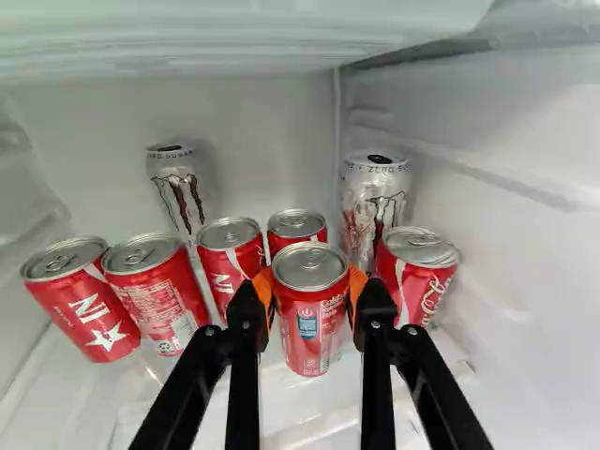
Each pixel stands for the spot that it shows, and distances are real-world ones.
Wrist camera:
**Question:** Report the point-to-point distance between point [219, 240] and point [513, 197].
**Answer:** 8 inches.

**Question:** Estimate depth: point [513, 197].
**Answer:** 6 inches.

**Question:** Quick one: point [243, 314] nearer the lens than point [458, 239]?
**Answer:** Yes.

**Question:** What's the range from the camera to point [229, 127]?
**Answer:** 11 inches.

